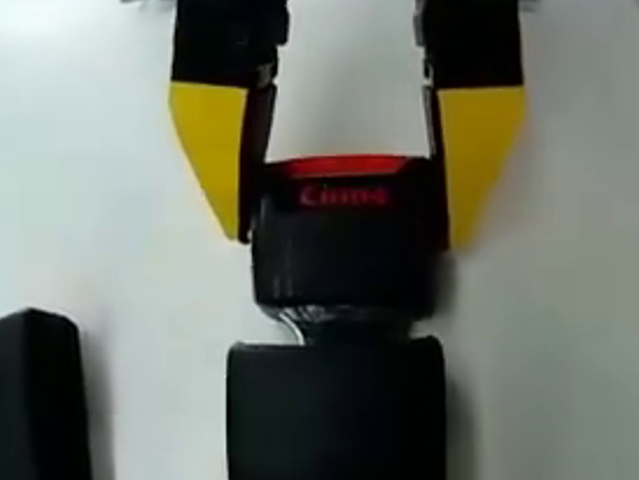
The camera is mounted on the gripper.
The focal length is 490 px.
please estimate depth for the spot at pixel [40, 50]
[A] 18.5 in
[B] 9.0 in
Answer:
[B]
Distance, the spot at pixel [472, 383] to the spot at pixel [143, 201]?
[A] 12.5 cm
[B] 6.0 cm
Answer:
[A]
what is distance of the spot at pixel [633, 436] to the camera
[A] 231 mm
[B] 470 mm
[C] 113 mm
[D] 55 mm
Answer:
[C]
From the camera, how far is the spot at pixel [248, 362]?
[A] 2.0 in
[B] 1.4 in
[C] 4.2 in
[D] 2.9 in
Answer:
[C]
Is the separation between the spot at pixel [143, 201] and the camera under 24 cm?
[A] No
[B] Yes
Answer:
[B]
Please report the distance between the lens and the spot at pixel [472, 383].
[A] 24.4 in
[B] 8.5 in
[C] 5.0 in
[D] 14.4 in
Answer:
[C]
